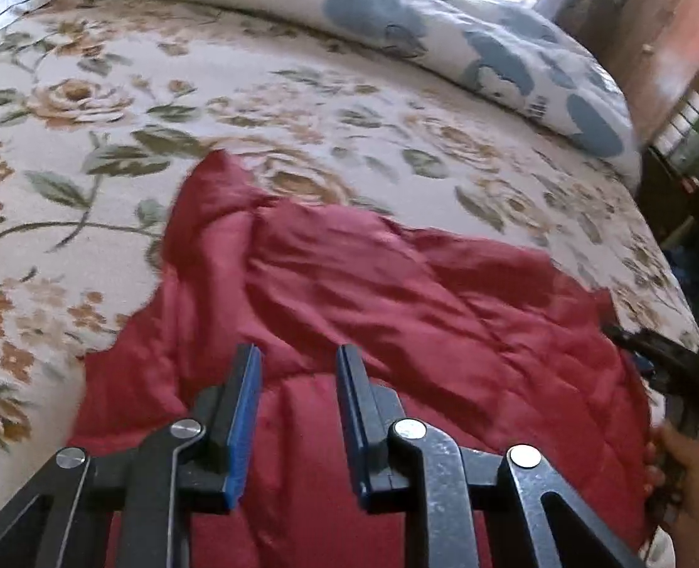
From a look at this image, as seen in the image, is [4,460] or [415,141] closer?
[4,460]

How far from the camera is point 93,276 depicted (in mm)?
248

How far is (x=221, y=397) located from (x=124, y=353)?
0.272 feet

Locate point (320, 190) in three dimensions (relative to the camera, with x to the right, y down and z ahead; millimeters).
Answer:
(-30, -98, 399)

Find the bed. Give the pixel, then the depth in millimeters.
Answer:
(4,196), 237 millimeters

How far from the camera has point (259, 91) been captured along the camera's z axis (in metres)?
0.47

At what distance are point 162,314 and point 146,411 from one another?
44 mm

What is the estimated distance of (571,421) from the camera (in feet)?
0.69

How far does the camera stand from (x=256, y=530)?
124 mm

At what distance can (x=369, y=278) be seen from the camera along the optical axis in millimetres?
213

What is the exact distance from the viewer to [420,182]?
1.582ft

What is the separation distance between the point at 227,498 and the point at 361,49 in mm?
834

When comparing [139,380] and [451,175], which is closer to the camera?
[139,380]

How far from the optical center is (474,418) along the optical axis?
188 mm

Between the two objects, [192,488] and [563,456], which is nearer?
[192,488]

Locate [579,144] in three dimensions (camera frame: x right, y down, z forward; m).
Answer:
(0.680, -0.379, 0.926)

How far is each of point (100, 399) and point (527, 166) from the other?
75.8 centimetres

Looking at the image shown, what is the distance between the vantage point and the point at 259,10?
61.9cm
